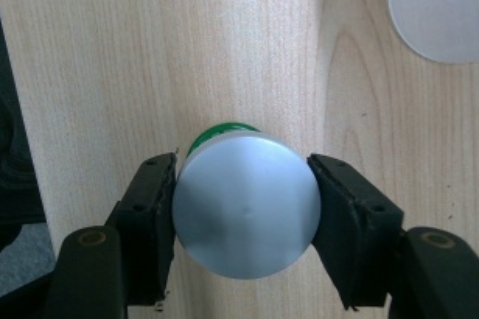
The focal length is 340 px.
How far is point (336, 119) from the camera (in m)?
0.14
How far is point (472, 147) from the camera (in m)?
0.14
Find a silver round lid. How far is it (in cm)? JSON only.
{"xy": [246, 203], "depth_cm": 8.4}
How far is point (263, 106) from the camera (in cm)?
13.8
